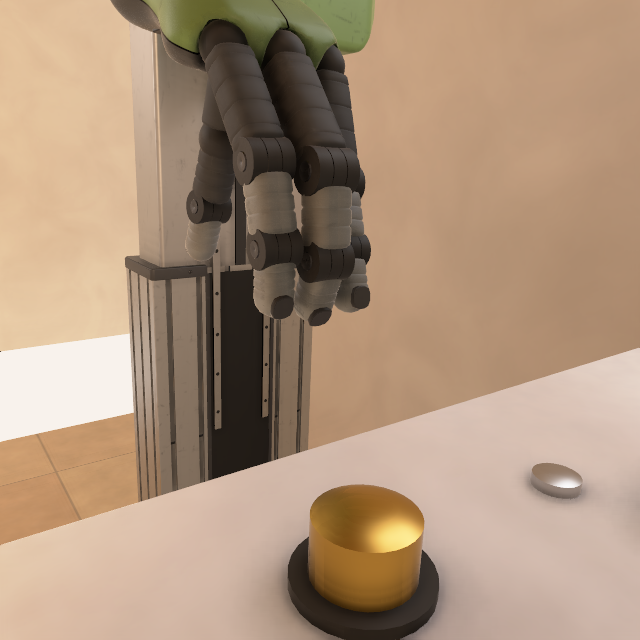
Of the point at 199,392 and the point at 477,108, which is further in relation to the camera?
the point at 477,108

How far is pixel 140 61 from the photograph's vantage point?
28.53 inches

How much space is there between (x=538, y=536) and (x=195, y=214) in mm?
264

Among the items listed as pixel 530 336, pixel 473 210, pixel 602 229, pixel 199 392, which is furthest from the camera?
pixel 473 210

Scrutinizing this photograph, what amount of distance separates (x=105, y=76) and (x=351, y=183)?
138.92 inches

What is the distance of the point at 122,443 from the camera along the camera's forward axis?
2.270 m

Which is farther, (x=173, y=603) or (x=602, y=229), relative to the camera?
(x=602, y=229)

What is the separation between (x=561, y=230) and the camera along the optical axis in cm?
118.7

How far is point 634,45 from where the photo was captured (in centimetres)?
102.8

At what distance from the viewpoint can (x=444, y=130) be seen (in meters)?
1.403

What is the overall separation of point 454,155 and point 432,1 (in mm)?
375

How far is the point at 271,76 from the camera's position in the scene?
0.635ft

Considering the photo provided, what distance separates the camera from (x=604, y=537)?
335 mm

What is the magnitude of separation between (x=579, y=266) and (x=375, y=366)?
2.347 feet

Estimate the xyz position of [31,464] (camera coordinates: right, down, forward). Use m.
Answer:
(-1.053, 0.527, 2.091)

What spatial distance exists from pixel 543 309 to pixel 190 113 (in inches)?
33.97

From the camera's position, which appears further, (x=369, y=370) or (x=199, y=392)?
(x=369, y=370)

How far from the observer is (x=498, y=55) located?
4.119ft

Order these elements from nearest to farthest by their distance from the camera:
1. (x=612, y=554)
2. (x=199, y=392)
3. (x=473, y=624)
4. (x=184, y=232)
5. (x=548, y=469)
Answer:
(x=473, y=624)
(x=612, y=554)
(x=548, y=469)
(x=184, y=232)
(x=199, y=392)

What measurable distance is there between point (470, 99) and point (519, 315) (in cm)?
51.3

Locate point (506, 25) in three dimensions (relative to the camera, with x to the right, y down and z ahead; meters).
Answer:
(0.401, -0.633, 1.231)

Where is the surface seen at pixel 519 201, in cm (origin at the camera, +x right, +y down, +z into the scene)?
(43.8, -26.0, 125.8)

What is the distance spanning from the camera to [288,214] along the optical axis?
0.182m
